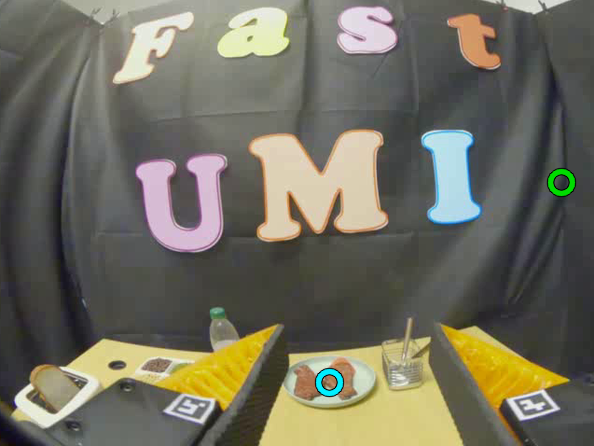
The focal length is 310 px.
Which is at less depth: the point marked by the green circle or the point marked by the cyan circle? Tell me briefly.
The point marked by the cyan circle is in front.
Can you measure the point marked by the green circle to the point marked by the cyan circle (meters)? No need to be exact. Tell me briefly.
That's roughly 0.99 meters.
